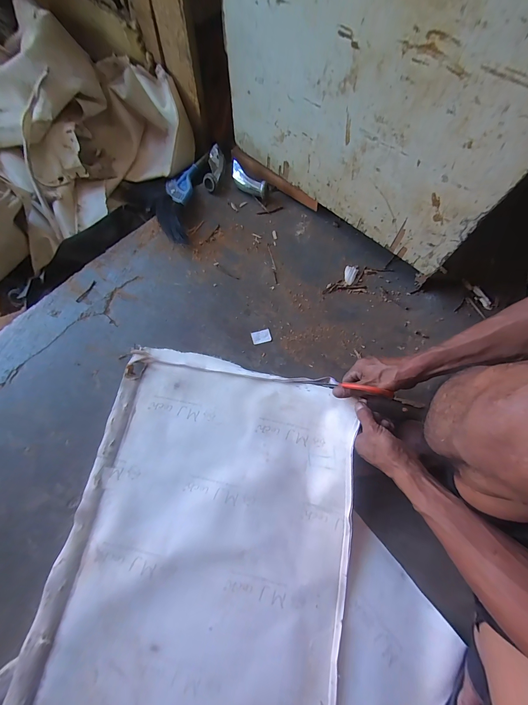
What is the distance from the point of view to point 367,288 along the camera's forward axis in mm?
663

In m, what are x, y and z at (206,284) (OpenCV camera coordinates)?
(-0.132, -0.156, 0.645)

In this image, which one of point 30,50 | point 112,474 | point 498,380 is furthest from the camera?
point 30,50

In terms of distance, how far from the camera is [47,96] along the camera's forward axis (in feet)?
2.099

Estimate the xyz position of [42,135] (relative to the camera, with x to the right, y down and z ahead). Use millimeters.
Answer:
(-526, -514, 667)

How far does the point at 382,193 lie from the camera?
55.1 cm

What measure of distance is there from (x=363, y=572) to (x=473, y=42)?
759 millimetres

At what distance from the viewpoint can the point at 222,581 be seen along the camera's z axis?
460mm

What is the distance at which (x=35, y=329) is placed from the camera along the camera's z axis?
59.5 centimetres

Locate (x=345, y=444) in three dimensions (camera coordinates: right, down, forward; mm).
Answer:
(136, 152, 468)

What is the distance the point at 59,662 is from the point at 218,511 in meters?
0.298

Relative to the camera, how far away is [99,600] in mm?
444

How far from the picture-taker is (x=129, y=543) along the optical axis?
471 millimetres

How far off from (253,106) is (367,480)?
0.809 m

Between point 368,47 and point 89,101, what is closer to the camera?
point 368,47

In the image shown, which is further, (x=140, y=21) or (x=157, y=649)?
(x=140, y=21)

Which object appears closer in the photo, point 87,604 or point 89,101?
point 87,604

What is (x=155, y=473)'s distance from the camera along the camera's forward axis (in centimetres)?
51.4

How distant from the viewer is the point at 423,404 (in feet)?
1.862

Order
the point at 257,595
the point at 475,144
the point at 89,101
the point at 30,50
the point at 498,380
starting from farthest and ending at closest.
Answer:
the point at 89,101
the point at 30,50
the point at 257,595
the point at 475,144
the point at 498,380

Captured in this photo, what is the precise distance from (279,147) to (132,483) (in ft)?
2.539

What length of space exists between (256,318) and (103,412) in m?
0.362

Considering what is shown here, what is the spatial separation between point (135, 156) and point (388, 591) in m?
1.186
